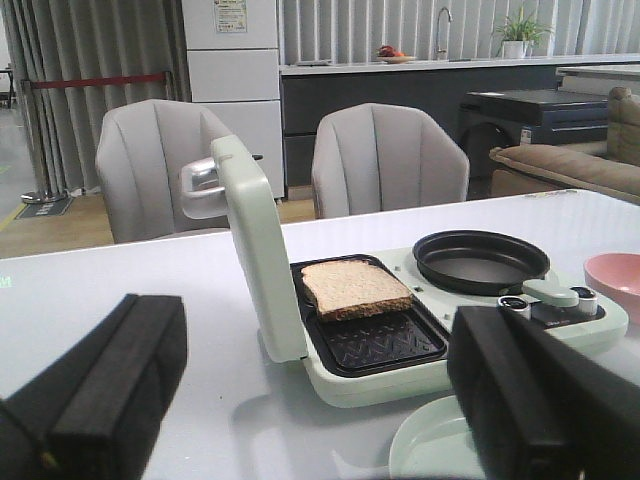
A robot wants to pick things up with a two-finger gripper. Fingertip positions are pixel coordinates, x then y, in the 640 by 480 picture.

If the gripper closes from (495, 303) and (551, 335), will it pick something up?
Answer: No

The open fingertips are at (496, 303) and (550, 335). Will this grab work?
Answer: No

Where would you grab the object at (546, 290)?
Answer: [[502, 308], [588, 312]]

